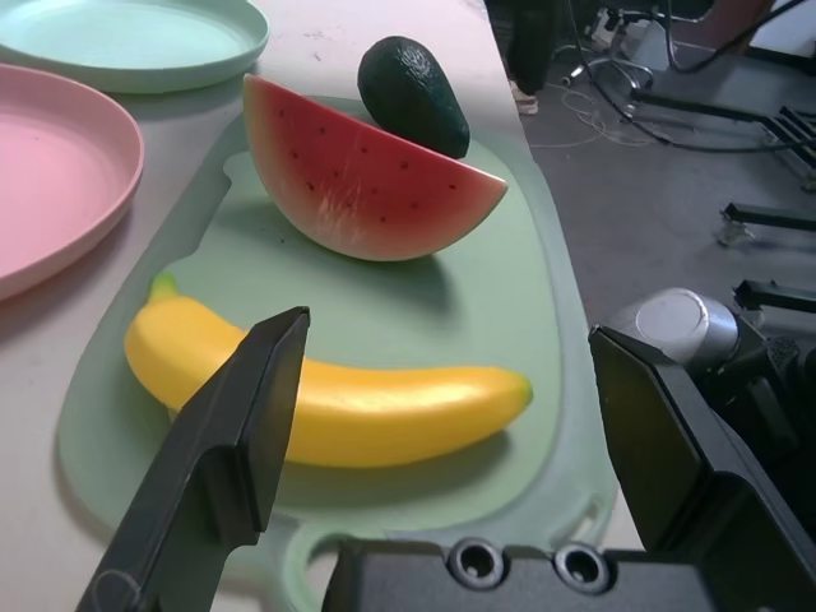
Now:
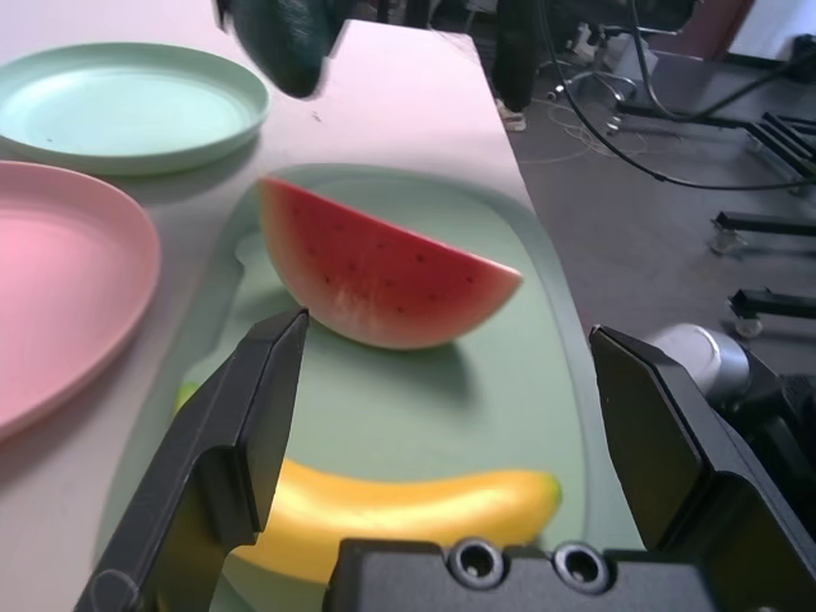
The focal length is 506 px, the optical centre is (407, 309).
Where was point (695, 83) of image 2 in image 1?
[713, 75]
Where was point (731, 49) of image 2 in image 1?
[752, 42]
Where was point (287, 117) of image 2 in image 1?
[287, 55]
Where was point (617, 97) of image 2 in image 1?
[633, 85]
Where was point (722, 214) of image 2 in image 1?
[731, 206]
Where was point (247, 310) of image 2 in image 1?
[231, 215]
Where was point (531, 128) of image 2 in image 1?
[543, 111]
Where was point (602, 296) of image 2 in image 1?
[605, 281]
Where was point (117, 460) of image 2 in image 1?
[89, 343]
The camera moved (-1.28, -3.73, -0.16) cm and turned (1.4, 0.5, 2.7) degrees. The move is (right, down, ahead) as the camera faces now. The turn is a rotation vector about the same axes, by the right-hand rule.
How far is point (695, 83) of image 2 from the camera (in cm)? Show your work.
In image 1: (713, 75)
Lens distortion: small
Corrected for the turn = (713, 75) rotated by (-1.4, -0.5, -2.7) degrees = (693, 77)
Shift in y = 77 − 83 = -6 px, too small to triangulate
Depth ≈ 297.3 cm
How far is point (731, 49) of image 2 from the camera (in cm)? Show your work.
In image 1: (752, 42)
Lens distortion: small
Corrected for the turn = (752, 42) rotated by (-1.4, -0.5, -2.7) degrees = (729, 44)
Shift in y = 44 − 49 = -5 px, too small to triangulate
Depth ≈ 328.6 cm
